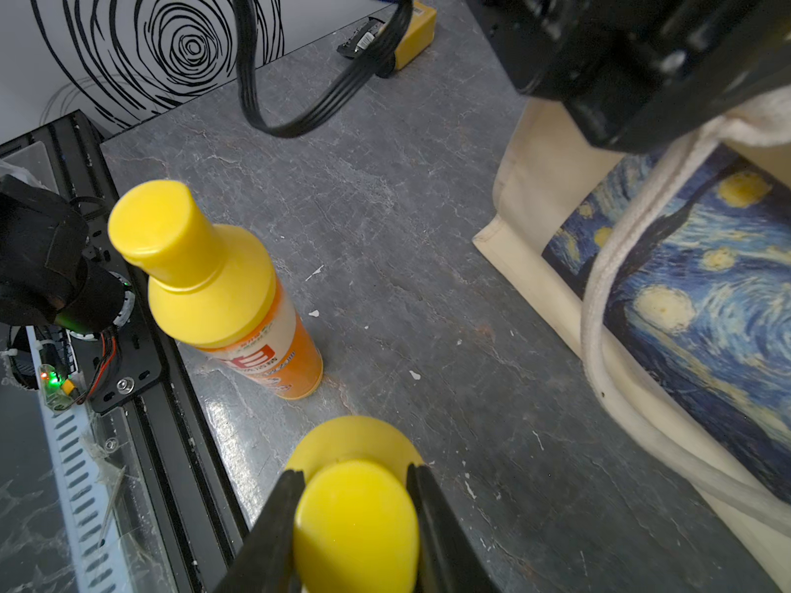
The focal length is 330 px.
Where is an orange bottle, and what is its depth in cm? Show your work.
Position in the image: (219, 301)
Opposite edges: (160, 325), (271, 263)
Size in pixels = sqrt((271 - 160)^2 + (325 - 263)^2) = 127 px
Real size ≈ 5.1 cm
Distance = focal length * real size / size in pixels = 330 * 5.1 / 127 = 13.3 cm
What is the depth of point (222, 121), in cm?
45.9
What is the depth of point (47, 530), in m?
0.28
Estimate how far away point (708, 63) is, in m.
0.07
